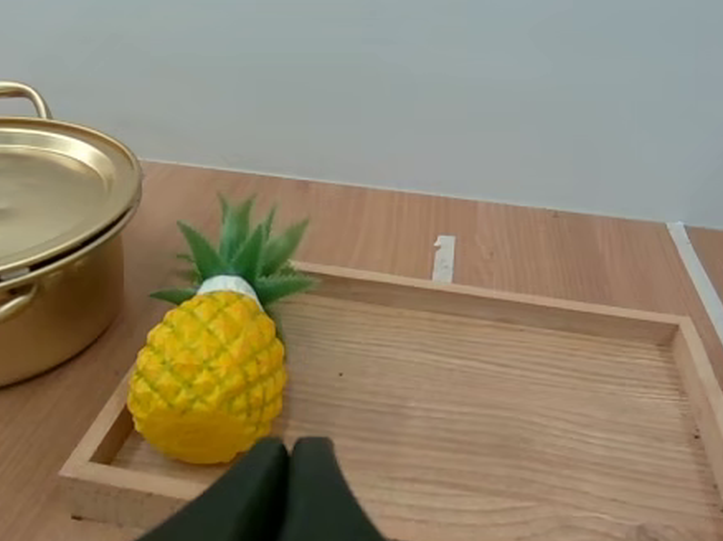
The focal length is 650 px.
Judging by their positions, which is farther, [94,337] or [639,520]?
[94,337]

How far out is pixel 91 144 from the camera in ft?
1.159

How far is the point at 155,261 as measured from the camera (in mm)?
394

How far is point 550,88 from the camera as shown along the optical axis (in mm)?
428

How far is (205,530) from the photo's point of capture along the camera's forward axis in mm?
76

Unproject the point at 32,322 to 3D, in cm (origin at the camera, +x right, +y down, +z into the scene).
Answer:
(-14.3, 2.3, 27.9)

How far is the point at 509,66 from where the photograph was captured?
1.391 feet

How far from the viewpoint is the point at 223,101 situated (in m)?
0.473

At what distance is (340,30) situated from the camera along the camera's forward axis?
430 mm

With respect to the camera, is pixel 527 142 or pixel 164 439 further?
pixel 527 142

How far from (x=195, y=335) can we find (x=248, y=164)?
28.5 centimetres

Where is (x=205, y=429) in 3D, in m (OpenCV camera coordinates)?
(-0.056, 0.057, 0.229)

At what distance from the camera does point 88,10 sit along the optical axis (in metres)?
0.450

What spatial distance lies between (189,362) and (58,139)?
0.201m

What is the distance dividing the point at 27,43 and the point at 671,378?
48.2cm

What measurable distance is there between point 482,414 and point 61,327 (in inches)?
7.76

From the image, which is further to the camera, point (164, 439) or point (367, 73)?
point (367, 73)

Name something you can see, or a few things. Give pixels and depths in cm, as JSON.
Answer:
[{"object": "yellow pineapple", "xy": [210, 375], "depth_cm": 22.5}, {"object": "wooden tray", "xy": [527, 436], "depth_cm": 27.9}]
